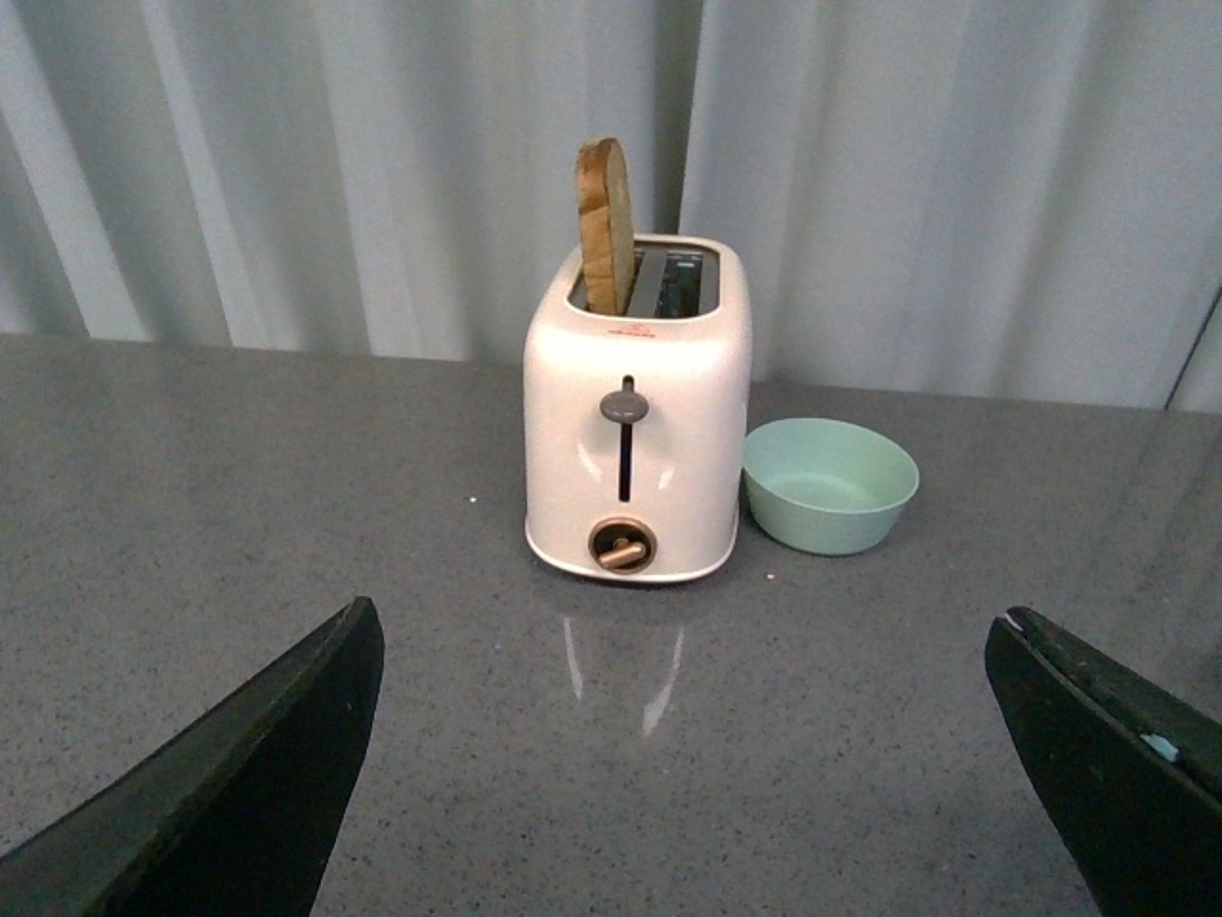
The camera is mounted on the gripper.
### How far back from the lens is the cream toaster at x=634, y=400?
367 mm or so.

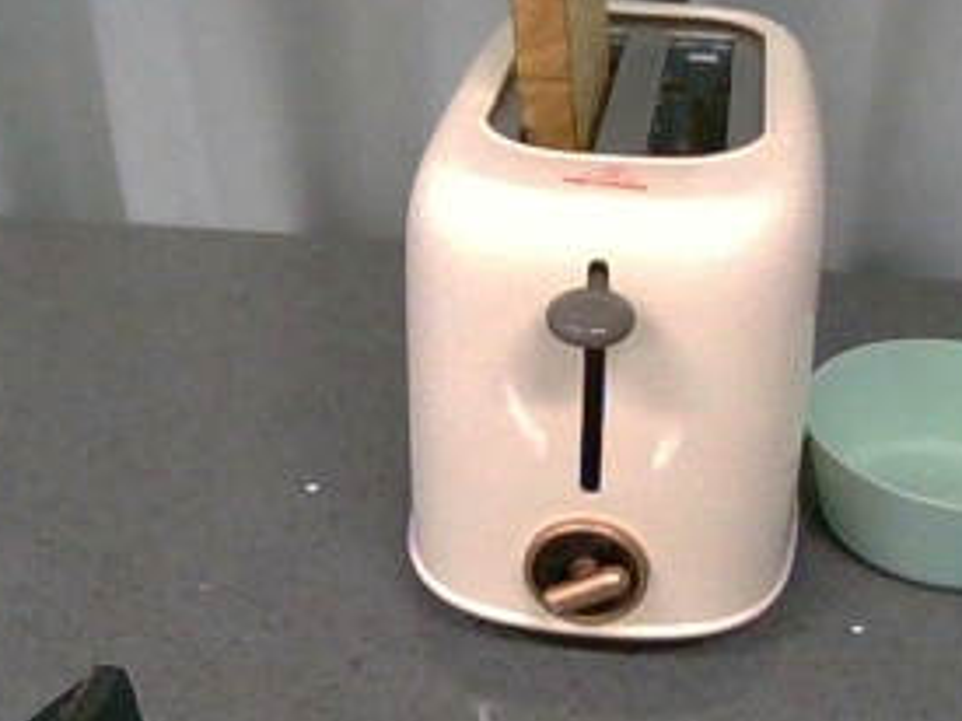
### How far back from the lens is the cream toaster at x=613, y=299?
373 mm or so.

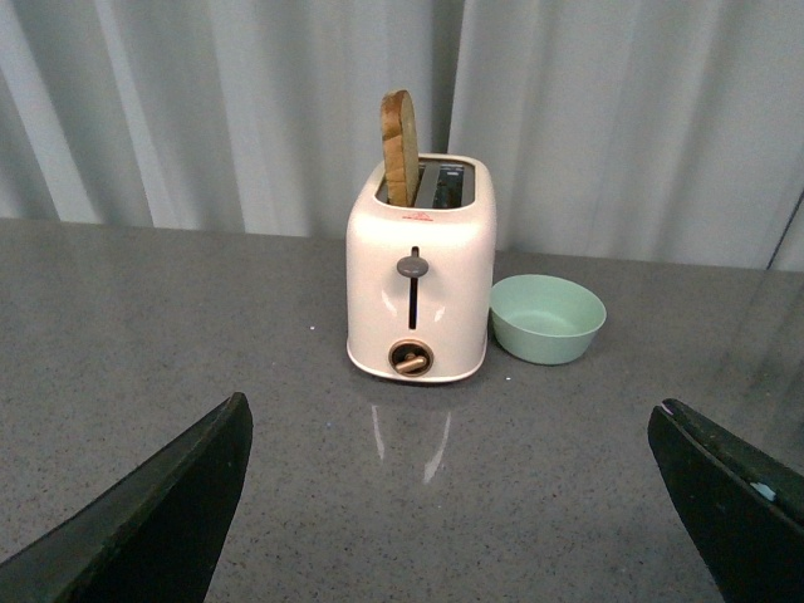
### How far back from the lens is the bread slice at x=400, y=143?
412 mm or so.

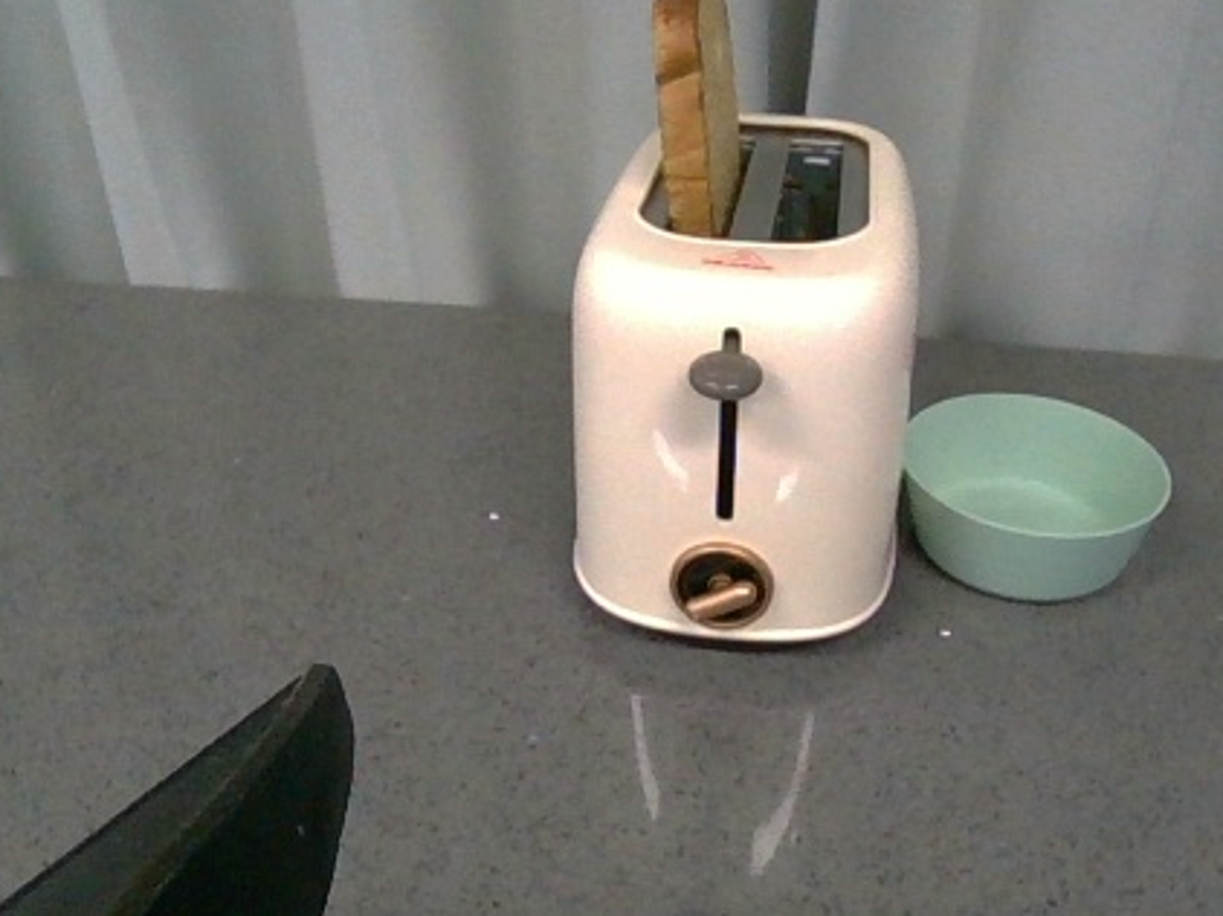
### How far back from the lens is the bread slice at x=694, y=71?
410 mm or so.

